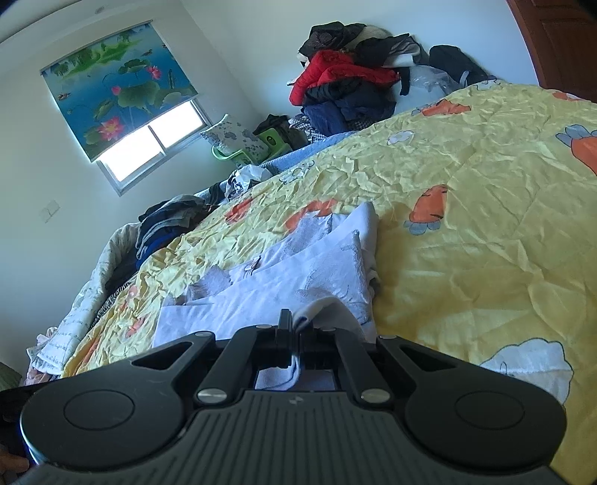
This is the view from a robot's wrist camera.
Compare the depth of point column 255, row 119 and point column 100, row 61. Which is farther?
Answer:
point column 255, row 119
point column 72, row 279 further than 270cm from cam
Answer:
no
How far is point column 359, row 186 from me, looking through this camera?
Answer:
45cm
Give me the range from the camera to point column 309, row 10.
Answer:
161cm
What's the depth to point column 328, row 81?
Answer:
134cm
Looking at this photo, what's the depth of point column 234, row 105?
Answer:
260cm
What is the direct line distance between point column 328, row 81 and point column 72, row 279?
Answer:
225cm
